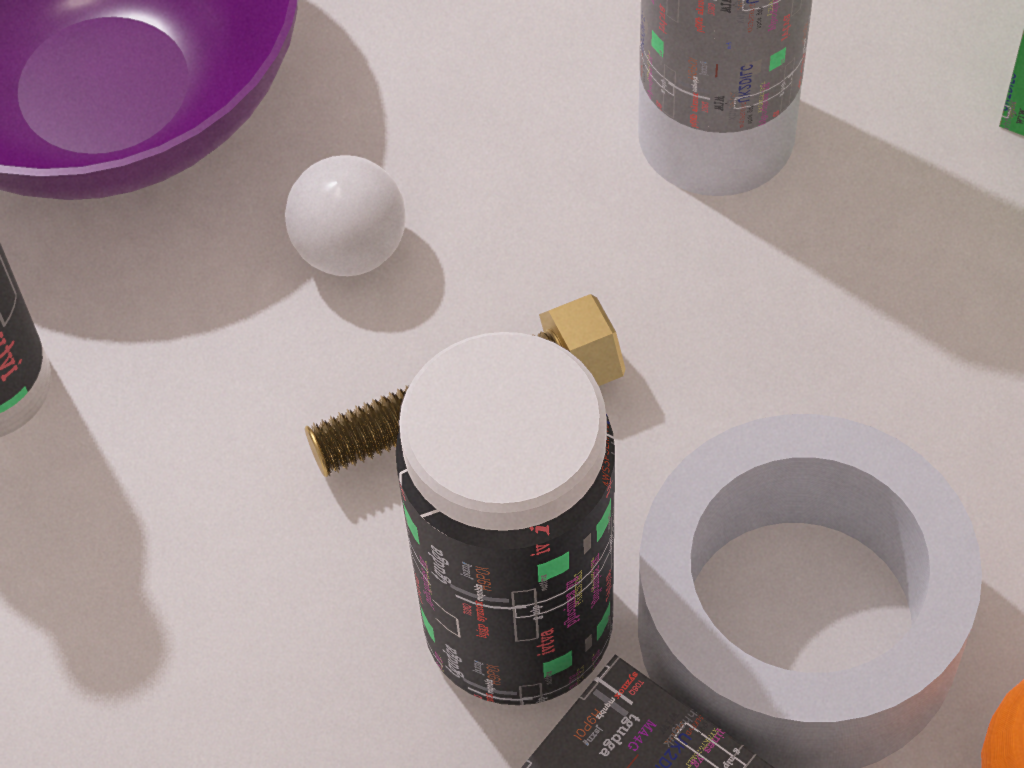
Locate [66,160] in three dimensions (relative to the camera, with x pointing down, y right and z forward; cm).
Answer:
(-8.5, -17.0, 86.6)

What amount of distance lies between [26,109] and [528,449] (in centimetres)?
33.3

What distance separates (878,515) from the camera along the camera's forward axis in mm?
756

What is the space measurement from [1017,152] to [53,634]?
39.7cm

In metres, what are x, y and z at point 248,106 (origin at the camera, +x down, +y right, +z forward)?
(-0.100, -0.095, 0.819)

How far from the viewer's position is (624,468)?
797 mm

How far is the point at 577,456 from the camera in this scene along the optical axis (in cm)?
63.7

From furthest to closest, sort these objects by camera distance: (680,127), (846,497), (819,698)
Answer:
1. (680,127)
2. (846,497)
3. (819,698)

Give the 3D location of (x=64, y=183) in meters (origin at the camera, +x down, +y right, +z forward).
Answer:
(-0.071, -0.158, 0.801)

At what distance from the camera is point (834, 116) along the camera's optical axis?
0.870 metres

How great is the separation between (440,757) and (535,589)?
0.332ft

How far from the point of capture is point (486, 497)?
0.632m

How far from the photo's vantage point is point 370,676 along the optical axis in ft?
2.496

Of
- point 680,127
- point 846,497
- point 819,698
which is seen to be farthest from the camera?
point 680,127

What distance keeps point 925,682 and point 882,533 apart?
74 mm

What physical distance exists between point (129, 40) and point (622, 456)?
0.267m

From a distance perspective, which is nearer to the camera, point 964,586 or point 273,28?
point 964,586

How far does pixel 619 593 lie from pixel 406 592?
7.3 cm

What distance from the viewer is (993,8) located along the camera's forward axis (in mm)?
893

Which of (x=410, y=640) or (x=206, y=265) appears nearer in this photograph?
(x=410, y=640)

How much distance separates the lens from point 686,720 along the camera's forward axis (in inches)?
27.85

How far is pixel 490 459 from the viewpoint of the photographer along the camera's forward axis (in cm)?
63.8
